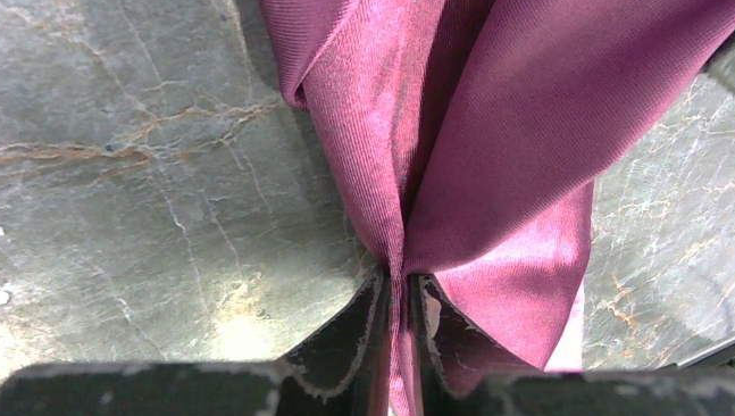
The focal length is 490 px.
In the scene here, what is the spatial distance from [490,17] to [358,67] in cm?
3.6

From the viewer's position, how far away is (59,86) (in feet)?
0.290

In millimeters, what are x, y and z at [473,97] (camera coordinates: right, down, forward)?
(25, -26, 114)

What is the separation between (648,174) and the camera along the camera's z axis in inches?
7.60

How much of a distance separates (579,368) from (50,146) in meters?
0.270

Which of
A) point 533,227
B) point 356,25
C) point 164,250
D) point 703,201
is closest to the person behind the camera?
point 356,25

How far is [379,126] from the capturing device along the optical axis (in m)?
0.104

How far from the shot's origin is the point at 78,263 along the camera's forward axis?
107mm

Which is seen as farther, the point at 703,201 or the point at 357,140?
the point at 703,201

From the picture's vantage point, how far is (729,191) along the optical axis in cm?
23.9

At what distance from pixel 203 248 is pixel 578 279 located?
13.4 centimetres

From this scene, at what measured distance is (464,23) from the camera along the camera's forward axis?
0.112 metres

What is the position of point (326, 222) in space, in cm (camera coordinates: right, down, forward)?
(-1.0, 0.4, 13.1)

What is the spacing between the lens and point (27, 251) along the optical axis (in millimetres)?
101

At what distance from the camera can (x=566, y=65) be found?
10.5 centimetres

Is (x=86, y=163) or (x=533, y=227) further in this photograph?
(x=533, y=227)

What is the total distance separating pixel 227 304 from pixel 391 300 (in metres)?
0.043

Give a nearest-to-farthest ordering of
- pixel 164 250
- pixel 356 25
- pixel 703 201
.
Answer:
pixel 356 25 → pixel 164 250 → pixel 703 201

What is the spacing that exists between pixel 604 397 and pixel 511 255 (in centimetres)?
13.2

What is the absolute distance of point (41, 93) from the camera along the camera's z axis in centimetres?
8.8

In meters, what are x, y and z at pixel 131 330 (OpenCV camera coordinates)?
(-0.056, 0.029, 0.122)

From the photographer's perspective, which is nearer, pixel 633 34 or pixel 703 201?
pixel 633 34

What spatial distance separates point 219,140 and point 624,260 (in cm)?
19.7
